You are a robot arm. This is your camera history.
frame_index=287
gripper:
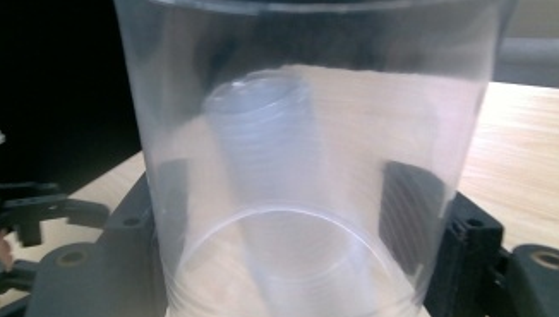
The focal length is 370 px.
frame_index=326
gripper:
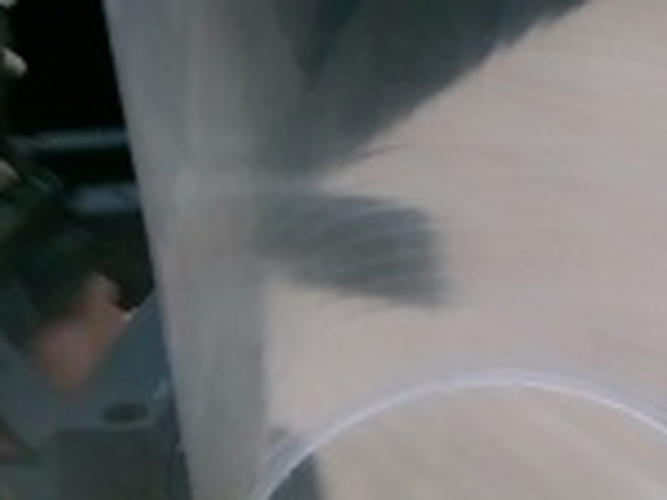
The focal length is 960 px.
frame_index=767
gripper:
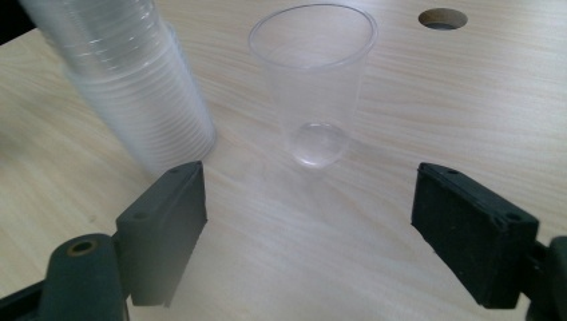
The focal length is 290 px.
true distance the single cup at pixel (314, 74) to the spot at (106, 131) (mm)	224
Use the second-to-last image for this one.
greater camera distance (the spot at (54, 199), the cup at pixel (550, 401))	spot at (54, 199)
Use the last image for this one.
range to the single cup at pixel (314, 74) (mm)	151
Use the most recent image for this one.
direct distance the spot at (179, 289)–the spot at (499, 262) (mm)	165
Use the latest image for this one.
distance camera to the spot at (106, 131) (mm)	276
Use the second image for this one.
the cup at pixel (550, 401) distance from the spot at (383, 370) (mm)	11
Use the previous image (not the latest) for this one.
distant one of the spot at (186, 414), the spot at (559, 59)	spot at (186, 414)
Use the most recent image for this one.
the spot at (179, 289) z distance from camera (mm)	174
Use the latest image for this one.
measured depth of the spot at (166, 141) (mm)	202
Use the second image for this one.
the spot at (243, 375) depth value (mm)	65
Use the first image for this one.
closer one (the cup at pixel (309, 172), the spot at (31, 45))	cup at pixel (309, 172)
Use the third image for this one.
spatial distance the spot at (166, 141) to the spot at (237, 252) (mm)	90
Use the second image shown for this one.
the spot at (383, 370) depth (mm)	61
